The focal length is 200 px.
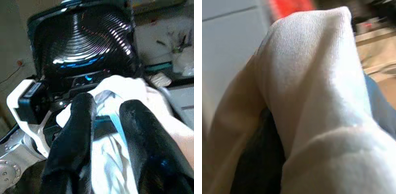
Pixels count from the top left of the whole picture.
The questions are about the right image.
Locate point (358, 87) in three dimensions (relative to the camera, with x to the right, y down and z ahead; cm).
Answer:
(1.9, -0.3, 6.7)

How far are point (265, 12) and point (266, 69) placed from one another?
29.6 centimetres

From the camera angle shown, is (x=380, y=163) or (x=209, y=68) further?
(x=209, y=68)

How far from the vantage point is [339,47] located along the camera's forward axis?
0.07 m

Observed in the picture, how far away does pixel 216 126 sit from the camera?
9.4 centimetres

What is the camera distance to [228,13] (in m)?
0.32

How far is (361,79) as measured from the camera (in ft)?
0.22

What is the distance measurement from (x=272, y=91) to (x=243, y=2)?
30.7 centimetres

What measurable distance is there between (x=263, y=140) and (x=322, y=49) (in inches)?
1.46

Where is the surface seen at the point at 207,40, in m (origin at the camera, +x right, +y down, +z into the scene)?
(-0.154, -0.095, 0.320)

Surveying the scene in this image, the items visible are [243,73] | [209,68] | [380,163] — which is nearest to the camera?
[380,163]

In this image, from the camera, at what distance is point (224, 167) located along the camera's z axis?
84 mm

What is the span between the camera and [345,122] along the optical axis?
0.210 ft

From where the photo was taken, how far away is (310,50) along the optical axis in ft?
0.23

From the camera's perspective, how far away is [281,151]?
2.74 inches

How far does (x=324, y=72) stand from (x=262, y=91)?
28 millimetres

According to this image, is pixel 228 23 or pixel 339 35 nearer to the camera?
pixel 339 35
